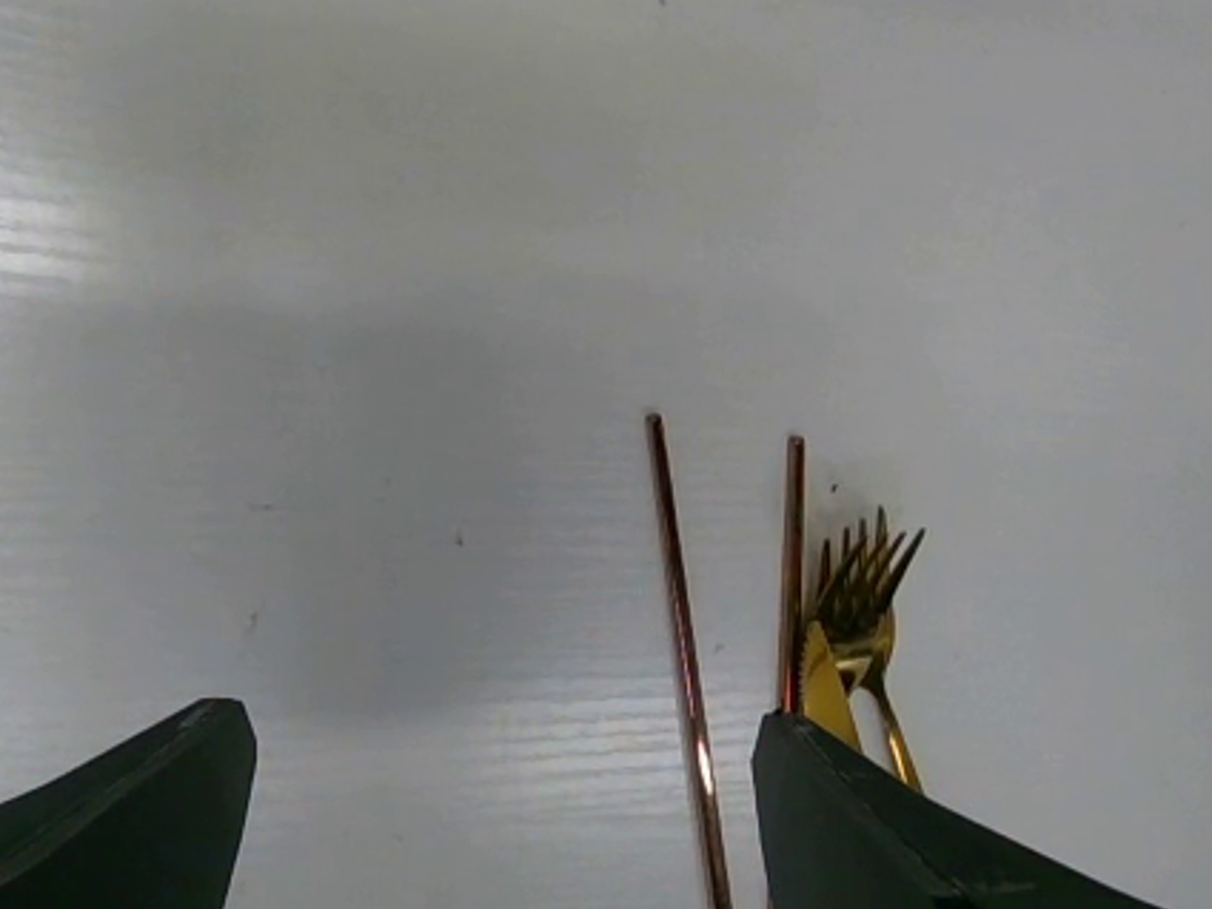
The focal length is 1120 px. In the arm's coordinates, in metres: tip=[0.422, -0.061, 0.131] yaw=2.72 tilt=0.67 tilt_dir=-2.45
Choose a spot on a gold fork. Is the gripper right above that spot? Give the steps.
Gold fork: at (856, 596)
Where the gripper would land: (345, 539)
Error right in the image ≈ 0.135 m
Error up in the image ≈ -0.024 m
Image right, in the arm's axes = (cos(yaw), sin(yaw)) = (cos(2.72), sin(2.72)) = (-0.912, 0.409)
Image up, in the arm's axes = (-sin(yaw), cos(yaw)) = (-0.409, -0.912)
Move = error right * image right + error up * image up = 0.135 * (-0.912, 0.409) + (-0.024) * (-0.409, -0.912) = (-0.113, 0.077) m
New position = tip + move = (0.422, -0.061) + (-0.113, 0.077) = (0.309, 0.016) m
Length of the move = sqrt((-0.113)^2 + 0.077^2) = 0.137 m
Lined up (within 0.02 m)? 0.137 >= 0.02, so no
